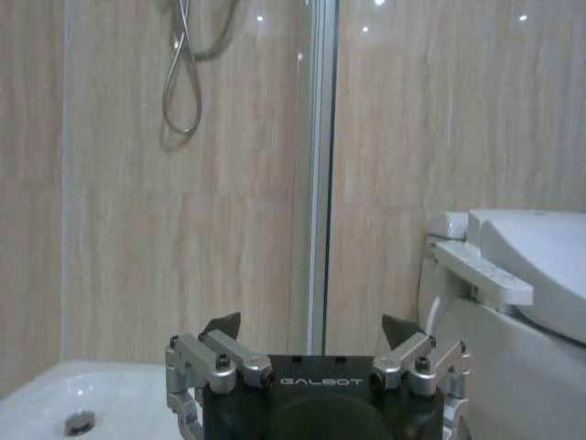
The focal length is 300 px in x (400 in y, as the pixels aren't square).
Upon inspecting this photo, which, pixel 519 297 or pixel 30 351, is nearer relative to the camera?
pixel 519 297

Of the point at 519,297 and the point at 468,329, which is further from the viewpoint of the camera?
the point at 468,329

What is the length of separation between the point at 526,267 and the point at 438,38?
69.7cm

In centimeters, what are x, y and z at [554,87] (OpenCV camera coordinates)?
(91.8, -36.2, 104.9)

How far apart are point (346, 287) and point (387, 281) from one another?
14.5cm

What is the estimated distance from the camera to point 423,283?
98.2 cm

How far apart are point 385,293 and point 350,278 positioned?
12.9 centimetres

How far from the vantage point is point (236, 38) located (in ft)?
3.255

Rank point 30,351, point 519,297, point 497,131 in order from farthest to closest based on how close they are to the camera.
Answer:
point 497,131 > point 30,351 > point 519,297

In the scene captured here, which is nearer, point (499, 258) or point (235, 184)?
point (499, 258)

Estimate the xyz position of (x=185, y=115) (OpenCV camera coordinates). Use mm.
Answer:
(-362, -266, 981)

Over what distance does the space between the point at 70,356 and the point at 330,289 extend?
33.75 inches

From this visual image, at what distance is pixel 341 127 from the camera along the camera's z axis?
3.345 feet

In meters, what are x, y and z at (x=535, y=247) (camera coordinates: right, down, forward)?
(0.511, 0.038, 0.630)

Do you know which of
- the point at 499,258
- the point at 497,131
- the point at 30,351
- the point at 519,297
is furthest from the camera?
the point at 497,131

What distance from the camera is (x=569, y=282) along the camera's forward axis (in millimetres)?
529

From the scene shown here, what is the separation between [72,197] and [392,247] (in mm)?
1058

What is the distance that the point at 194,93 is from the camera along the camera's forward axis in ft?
3.224

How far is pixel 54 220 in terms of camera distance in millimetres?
907

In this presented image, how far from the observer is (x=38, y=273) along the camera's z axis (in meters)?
0.856

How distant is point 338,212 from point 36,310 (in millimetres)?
923

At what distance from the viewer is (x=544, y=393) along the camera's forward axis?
1.809ft

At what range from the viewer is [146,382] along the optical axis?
940 mm
